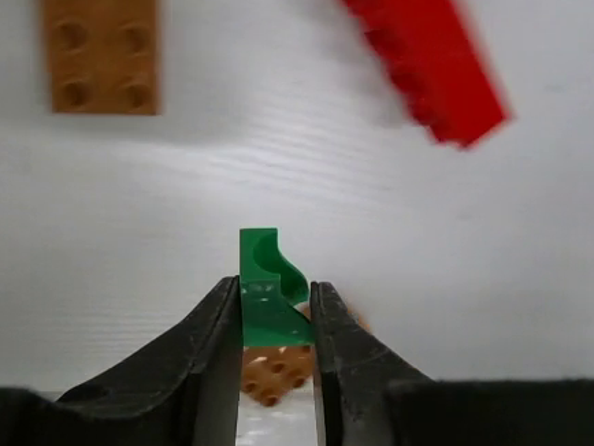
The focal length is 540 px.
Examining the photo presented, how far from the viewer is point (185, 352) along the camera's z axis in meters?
0.09

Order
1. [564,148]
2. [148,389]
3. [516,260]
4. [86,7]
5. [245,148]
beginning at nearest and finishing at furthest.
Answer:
[148,389] → [86,7] → [245,148] → [564,148] → [516,260]

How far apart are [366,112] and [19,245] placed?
0.427 feet

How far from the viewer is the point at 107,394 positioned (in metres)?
0.07

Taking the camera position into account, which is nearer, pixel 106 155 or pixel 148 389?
pixel 148 389

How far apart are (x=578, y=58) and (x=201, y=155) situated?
0.15 metres

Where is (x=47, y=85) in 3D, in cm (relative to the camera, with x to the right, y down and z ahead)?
(-7.4, -4.1, 15.9)

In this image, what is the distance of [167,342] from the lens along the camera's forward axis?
9.8 centimetres

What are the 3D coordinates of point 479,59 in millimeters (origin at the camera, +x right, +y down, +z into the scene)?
(53, -48, 156)

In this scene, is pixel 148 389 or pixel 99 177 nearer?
pixel 148 389

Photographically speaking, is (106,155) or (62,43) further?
(106,155)

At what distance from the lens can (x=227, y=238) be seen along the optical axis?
207mm

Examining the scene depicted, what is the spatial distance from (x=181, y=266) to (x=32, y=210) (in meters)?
0.06

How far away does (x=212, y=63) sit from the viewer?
168 mm

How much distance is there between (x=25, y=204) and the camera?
0.18m

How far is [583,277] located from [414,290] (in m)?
0.10

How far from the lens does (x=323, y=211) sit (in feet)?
0.69

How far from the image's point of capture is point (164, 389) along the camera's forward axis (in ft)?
0.25

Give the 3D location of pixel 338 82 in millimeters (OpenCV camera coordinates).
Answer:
(14, -48, 183)

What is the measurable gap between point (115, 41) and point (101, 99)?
17 mm

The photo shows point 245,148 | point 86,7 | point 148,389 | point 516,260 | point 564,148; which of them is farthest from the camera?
point 516,260

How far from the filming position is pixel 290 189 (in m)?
0.20

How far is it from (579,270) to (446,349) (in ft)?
0.26
